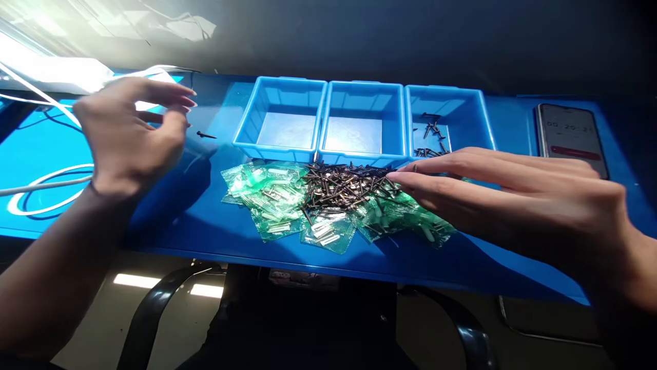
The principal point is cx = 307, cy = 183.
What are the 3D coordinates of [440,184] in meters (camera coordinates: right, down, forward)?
(0.089, 0.001, 0.108)

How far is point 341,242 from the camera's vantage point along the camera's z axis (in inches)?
7.49

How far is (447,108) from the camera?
0.24 meters

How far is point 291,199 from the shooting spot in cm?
20.2

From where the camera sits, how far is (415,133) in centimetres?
24.1

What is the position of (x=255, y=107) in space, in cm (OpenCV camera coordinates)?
(-6.8, -13.2, 21.3)

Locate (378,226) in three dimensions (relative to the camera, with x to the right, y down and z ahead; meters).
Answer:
(0.086, 0.068, 0.193)

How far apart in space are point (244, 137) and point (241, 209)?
120 mm

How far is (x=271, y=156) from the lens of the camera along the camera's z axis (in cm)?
22.3

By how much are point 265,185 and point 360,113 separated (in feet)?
0.71

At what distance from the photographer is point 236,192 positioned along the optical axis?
0.666 feet

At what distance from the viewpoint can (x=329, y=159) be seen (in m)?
0.22

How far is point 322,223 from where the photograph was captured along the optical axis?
0.642 feet

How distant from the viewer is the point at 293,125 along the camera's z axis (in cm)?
24.5
